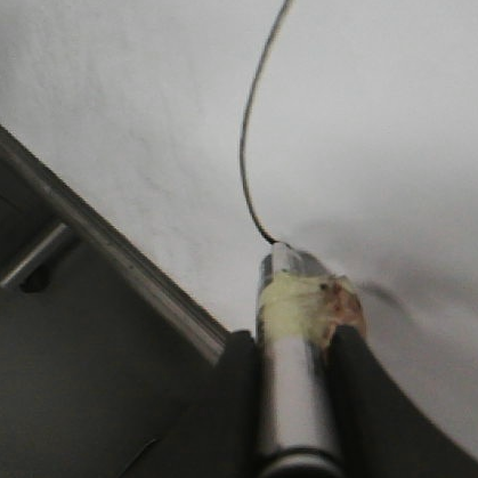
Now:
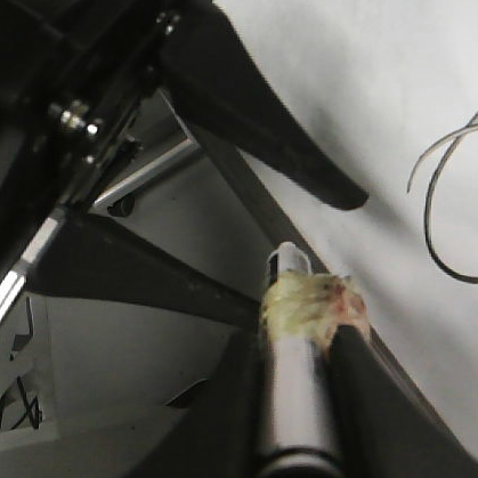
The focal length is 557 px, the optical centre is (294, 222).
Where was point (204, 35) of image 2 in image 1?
moved
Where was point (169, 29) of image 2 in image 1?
out of view
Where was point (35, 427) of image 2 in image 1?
out of view
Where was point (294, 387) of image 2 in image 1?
moved
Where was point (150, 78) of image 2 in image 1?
moved
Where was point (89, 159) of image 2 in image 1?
moved
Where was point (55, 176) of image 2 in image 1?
moved
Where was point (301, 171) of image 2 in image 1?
moved
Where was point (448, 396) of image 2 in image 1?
hidden
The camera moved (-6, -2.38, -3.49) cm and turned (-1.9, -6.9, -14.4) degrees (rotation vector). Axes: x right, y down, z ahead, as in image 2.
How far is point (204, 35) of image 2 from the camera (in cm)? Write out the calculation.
Same point in image 1: it moved, so can't triangulate
Estimated depth ≈ 17.1 cm
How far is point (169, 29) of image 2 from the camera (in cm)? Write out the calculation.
Same point in image 1: out of view, so can't triangulate
Estimated depth ≈ 17.2 cm
